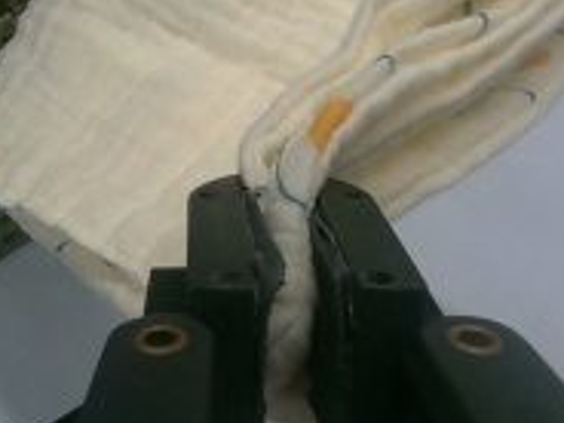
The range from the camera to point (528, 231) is 28.3 cm.
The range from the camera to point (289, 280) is 9.2 cm.
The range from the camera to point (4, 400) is 25.7 cm.
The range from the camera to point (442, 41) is 11.7 cm.
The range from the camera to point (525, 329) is 25.5 cm.
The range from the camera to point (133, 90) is 15.4 cm.
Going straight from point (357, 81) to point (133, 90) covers 6.5 cm.
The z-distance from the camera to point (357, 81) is 11.0 cm.
